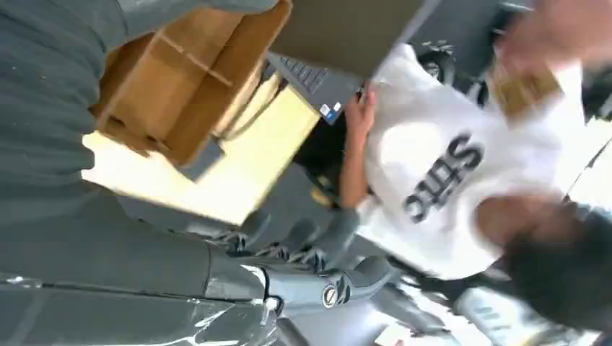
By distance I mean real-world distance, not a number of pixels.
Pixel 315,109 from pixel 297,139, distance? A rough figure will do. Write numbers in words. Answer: seventy-two millimetres
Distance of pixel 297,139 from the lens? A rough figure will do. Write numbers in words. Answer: six hundred fifty-three millimetres
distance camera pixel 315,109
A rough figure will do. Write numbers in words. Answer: six hundred twenty-seven millimetres
